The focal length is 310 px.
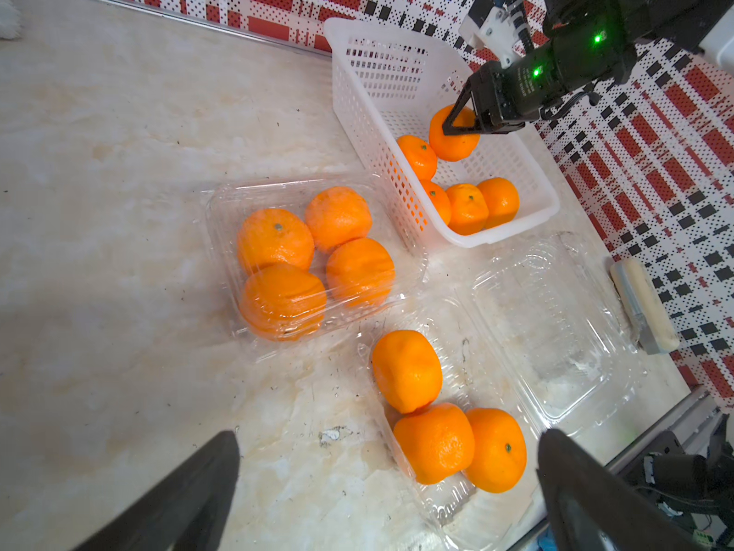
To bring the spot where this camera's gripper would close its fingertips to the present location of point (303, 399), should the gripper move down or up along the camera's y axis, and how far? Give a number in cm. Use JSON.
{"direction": "down", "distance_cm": 6.0}

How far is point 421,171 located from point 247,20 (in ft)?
1.29

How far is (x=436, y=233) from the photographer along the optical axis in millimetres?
335

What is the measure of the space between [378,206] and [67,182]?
1.067 ft

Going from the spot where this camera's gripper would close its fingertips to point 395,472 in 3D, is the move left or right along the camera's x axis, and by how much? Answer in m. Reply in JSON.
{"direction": "right", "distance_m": 0.022}

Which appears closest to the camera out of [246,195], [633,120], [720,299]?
[246,195]

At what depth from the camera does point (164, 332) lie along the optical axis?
282mm

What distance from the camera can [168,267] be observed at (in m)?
0.31

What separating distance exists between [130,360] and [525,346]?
0.45 metres

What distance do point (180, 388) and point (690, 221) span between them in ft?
2.82

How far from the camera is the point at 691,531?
35.1cm

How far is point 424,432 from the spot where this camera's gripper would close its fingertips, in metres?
0.19

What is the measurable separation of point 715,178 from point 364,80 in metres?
0.66

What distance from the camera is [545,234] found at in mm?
576

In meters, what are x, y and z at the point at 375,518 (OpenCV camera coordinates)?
(0.008, 0.204, 0.279)

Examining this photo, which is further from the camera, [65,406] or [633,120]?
[633,120]

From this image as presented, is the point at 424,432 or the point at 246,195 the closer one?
the point at 424,432

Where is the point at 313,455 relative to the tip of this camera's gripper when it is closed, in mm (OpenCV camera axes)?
(-53, 101, 187)

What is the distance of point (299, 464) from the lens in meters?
0.28

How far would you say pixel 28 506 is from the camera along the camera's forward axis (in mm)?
215

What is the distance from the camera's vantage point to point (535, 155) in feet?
2.31

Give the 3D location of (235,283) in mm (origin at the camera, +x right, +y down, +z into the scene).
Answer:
(-131, 7, 323)

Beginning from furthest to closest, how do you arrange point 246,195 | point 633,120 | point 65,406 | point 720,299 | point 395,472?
point 633,120, point 720,299, point 246,195, point 395,472, point 65,406

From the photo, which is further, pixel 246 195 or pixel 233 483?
pixel 246 195

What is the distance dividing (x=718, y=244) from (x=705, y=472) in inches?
16.73

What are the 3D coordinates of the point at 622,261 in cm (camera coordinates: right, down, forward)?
(51.4, -2.6, 58.7)

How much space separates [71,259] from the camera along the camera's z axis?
0.922 feet
